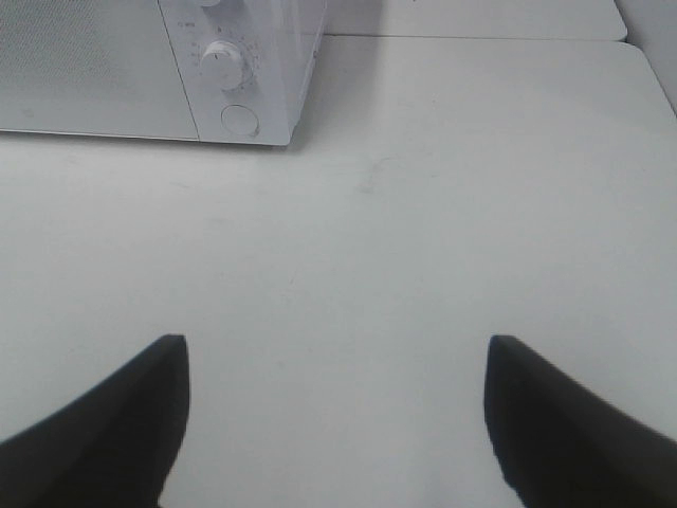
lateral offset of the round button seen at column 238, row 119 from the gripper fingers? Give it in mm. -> left: 87
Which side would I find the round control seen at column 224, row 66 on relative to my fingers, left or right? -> left
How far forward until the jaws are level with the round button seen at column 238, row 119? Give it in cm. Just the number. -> 41.4
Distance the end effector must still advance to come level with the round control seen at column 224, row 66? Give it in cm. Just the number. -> 36.7
